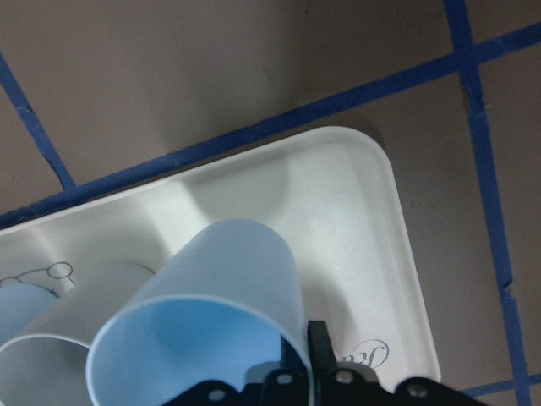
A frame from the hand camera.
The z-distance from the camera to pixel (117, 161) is 0.235 meters.
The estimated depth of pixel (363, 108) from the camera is 0.216 meters.
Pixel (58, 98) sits 0.222 meters from the camera.
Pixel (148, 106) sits 0.221 meters from the camera.
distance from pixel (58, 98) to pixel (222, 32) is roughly 0.102 meters
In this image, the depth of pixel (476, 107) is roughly 0.213 meters.
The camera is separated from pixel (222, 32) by 0.204 meters.
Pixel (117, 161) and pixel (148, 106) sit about 0.040 meters from each other.
